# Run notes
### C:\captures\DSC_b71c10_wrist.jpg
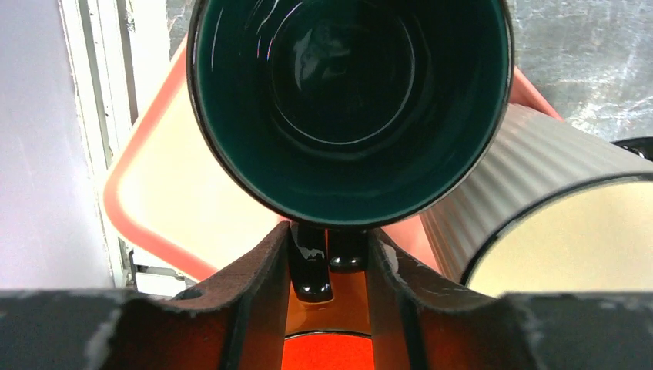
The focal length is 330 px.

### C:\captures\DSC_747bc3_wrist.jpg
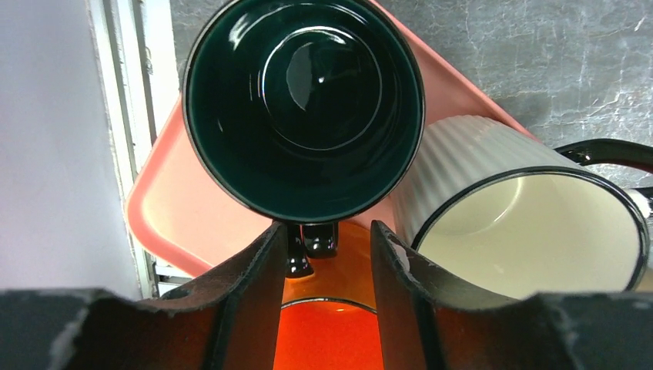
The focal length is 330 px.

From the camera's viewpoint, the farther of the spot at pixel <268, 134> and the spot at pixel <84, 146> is the spot at pixel <84, 146>.
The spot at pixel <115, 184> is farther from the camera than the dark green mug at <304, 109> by 12.1 cm.
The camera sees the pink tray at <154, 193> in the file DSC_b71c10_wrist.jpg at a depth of 20.2 cm.
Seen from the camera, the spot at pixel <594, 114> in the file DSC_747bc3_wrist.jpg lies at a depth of 19.7 cm.
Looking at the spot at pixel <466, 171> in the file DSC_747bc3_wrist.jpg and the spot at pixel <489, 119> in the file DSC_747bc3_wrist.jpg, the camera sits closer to the spot at pixel <466, 171> in the file DSC_747bc3_wrist.jpg.
